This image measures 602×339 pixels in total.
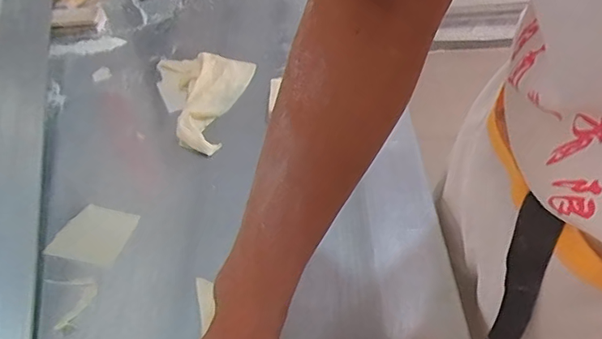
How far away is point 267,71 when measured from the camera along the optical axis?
2.668 ft

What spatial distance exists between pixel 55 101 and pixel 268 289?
0.618m

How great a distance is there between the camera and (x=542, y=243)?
0.354 meters

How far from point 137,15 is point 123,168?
0.437 m

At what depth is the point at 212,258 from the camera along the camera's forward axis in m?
0.582

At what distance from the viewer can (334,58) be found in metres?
0.322

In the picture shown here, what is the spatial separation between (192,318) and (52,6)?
75.8 cm

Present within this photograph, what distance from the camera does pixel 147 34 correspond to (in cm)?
91.8

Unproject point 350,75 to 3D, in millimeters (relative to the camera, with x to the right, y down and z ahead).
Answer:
(33, -62, 326)

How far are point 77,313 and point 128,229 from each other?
0.377ft

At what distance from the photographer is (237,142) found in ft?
2.264

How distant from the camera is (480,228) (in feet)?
1.567

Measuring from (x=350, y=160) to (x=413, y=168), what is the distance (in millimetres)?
313

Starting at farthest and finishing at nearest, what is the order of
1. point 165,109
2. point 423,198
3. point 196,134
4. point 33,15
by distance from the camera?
point 33,15 > point 165,109 > point 196,134 > point 423,198

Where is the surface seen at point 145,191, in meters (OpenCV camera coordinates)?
(-0.200, 0.029, 0.635)

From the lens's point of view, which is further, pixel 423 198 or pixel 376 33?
pixel 423 198

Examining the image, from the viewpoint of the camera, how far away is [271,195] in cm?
32.0

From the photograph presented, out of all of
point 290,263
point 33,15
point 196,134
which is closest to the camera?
point 290,263

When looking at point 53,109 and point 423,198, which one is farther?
point 53,109

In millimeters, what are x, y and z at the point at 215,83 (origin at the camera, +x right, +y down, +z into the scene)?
(-136, -136, 783)

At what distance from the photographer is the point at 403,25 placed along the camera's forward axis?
12.79 inches

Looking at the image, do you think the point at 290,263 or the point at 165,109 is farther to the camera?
the point at 165,109

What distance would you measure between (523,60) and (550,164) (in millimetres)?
72
